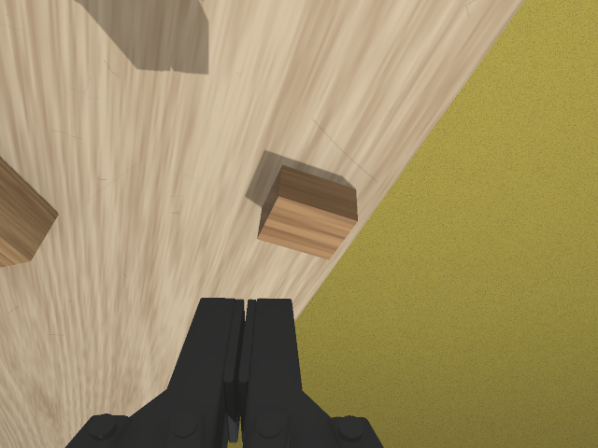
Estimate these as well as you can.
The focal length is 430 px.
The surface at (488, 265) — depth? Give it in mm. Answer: ~1489 mm
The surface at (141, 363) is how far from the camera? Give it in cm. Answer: ~35.4 cm
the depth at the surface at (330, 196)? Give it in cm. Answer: ~19.0 cm
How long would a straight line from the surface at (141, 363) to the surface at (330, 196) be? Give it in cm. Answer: ~25.3 cm
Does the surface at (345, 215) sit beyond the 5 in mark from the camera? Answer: yes
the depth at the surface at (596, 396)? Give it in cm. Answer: ~221.2 cm
